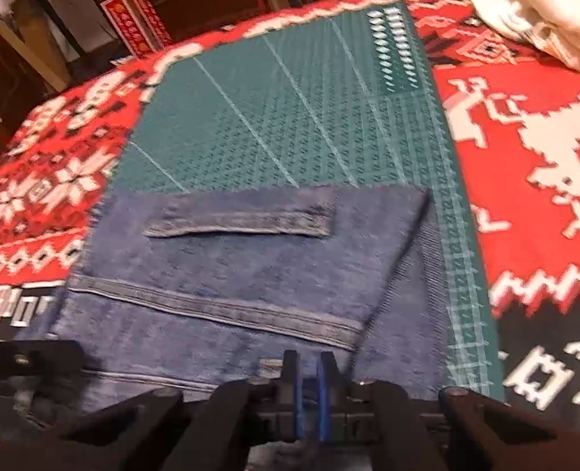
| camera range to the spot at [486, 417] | 7.3 centimeters. |
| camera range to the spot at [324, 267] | 20.8 centimeters. |
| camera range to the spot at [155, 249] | 25.5 centimeters. |
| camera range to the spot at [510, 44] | 31.3 centimeters. |
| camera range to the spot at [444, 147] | 26.5 centimeters. |
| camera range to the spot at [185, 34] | 177.2 centimeters. |
